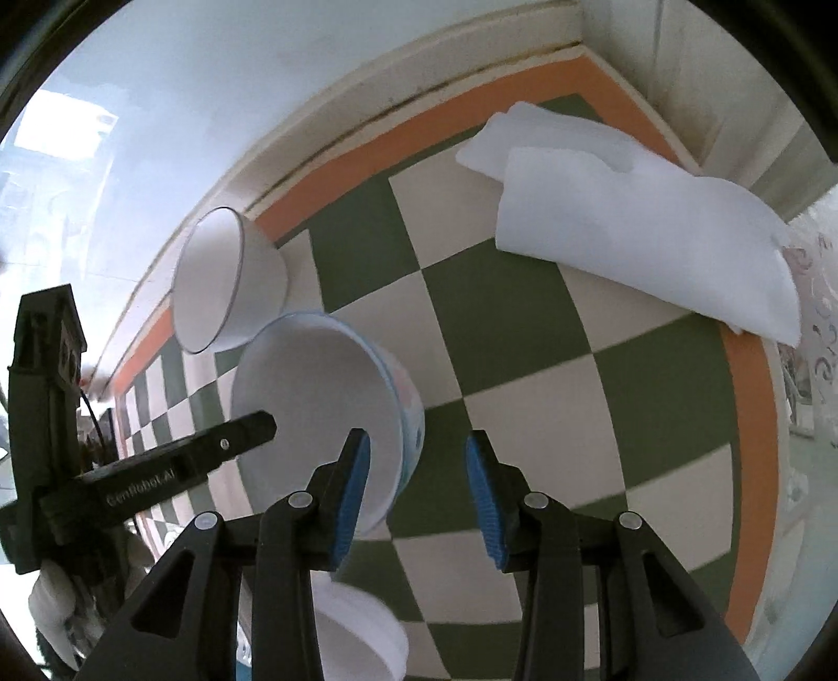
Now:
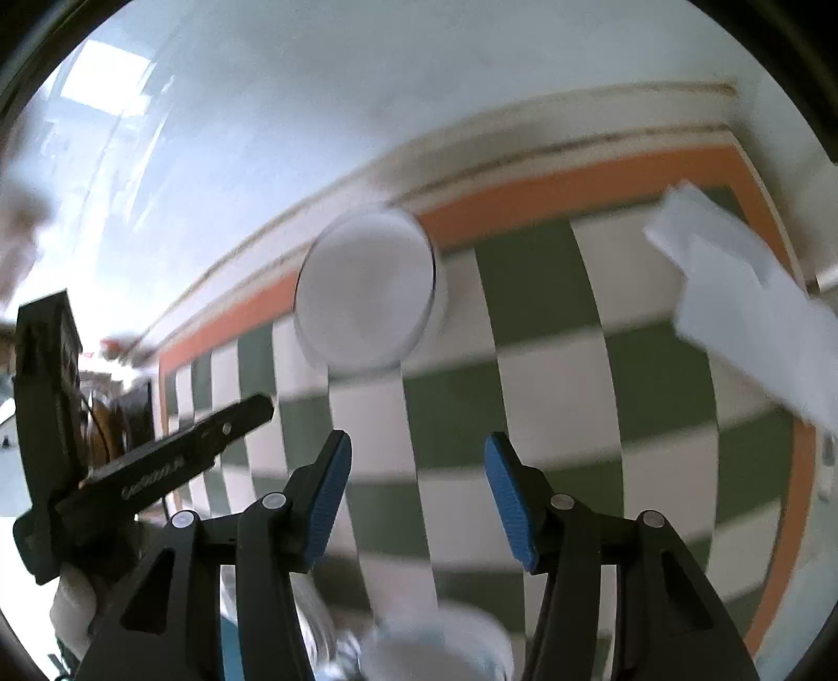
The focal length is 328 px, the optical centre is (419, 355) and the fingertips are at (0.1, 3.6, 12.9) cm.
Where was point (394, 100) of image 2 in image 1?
[224, 110]
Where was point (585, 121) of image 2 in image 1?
[402, 80]
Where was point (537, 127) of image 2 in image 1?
[351, 99]
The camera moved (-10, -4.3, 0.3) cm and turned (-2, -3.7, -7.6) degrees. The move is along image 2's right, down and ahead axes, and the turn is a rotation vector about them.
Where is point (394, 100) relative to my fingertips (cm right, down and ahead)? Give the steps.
Match in image 1: (224, 110)
Lens distortion: too large to triangulate
Depth: about 15.6 cm
Right of the camera: about -1.5 cm
Down from the camera: about -15.8 cm
Offset = (right, down, depth) - fingertips = (-1.5, -15.8, 15.6) - (0.1, 3.6, 12.9) = (-1.6, -19.4, 2.7) cm
Between the fingers? no
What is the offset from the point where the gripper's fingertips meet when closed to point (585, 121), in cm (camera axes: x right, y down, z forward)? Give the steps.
Match in image 1: (402, 80)
Lens distortion: too large to triangulate
Depth: about 16.8 cm
Right of the camera: about 12.1 cm
Down from the camera: about -17.0 cm
Offset = (right, down, depth) - fingertips = (12.1, -17.0, 16.8) - (0.1, 3.6, 12.9) = (12.0, -20.6, 3.9) cm
Between the fingers? no
